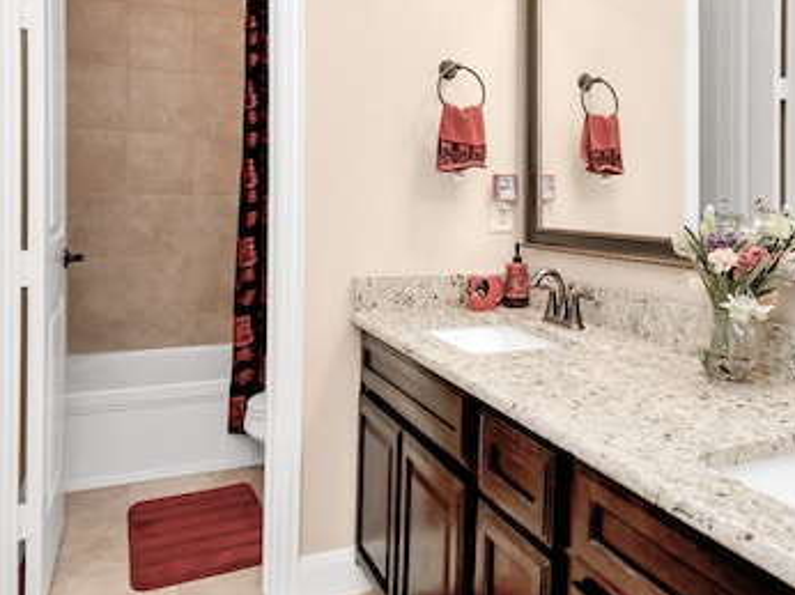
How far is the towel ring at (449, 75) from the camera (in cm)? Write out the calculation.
Edges: (436, 83), (485, 83)
Physical size ~ 15.2 cm
Size in the image = 485 - 436 = 49 px
Focal length ~ 700 px
Depth = focal length * physical size / size in the image = 700 * 15.2 / 49 = 217.1 cm
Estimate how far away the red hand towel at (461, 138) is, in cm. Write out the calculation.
Edges: (449, 102), (449, 172)
Physical size ~ 20.8 cm
Size in the image = 172 - 102 = 70 px
Depth = focal length * physical size / size in the image = 700 * 20.8 / 70 = 208.0 cm
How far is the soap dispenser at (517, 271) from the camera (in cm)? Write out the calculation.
Edges: (515, 243), (515, 307)
Physical size ~ 19.9 cm
Size in the image = 307 - 243 = 64 px
Depth = focal length * physical size / size in the image = 700 * 19.9 / 64 = 217.7 cm
